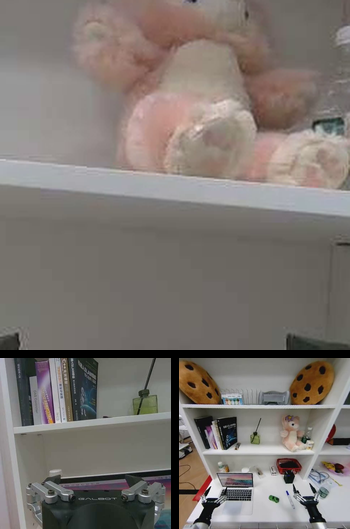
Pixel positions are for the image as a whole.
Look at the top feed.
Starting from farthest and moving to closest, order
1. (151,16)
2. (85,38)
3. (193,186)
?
(151,16) → (85,38) → (193,186)

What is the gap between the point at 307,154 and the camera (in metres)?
0.44

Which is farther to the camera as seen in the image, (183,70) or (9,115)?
(9,115)

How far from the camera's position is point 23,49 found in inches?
24.80

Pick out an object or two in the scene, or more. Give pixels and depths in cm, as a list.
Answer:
- pink plush (198, 81): 49.8 cm

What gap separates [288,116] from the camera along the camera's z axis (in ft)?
1.75

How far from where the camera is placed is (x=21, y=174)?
1.234 feet

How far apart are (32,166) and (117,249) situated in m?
0.24

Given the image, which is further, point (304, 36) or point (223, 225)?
point (304, 36)

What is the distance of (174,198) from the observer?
38.2cm

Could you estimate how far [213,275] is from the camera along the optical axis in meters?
0.60

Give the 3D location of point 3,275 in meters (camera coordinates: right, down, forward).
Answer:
(-0.184, 0.107, 0.584)

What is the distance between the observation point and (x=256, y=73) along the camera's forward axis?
0.56 m

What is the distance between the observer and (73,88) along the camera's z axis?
62.6cm

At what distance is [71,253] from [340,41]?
33.7cm

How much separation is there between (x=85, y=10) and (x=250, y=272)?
1.027 ft

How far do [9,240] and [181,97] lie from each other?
0.28 metres

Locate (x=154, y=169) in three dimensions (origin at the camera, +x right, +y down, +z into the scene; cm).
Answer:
(-1.7, -0.3, 42.3)
